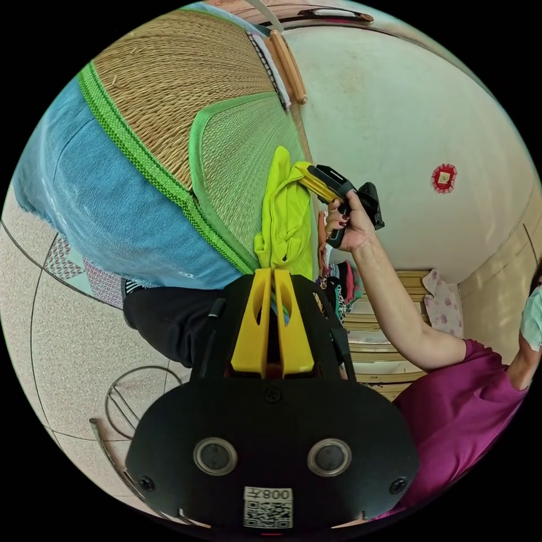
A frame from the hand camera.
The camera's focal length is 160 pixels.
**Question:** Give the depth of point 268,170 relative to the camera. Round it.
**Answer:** 30 centimeters

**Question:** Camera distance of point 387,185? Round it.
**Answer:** 96 centimeters

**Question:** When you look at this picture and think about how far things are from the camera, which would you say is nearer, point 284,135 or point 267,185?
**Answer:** point 267,185

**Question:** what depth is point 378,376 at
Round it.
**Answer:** 146 centimeters

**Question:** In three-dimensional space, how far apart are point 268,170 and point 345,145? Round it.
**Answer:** 100 centimeters

